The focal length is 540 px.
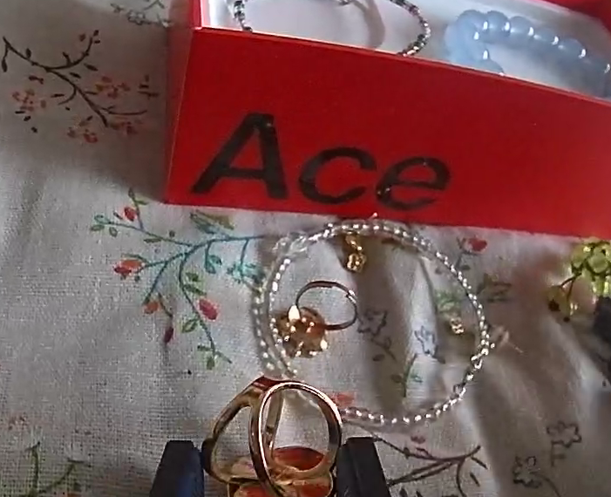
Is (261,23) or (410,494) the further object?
(261,23)

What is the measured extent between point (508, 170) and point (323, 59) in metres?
0.07

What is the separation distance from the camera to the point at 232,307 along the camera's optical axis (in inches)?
6.28

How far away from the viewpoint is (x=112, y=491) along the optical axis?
117mm

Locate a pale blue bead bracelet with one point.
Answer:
(536,44)

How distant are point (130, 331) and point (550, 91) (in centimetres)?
12.5

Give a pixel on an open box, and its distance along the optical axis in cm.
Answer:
(413, 157), 17.5 cm

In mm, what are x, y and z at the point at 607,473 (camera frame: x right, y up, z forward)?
(81, -59, 150)

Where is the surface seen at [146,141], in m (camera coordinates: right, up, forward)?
(-0.047, 0.032, 0.188)

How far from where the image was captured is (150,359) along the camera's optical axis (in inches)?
5.59

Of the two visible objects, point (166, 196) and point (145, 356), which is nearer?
point (145, 356)

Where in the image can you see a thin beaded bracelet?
(330,13)

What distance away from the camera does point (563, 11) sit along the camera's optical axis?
0.781 ft

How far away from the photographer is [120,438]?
0.13 m

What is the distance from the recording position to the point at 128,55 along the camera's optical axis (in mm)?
210

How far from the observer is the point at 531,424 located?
160 mm

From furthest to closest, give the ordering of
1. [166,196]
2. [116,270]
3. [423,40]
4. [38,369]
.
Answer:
1. [423,40]
2. [166,196]
3. [116,270]
4. [38,369]

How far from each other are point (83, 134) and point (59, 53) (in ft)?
0.13

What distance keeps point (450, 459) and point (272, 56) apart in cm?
10.4

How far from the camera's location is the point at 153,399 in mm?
135

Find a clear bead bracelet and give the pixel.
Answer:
(376,331)
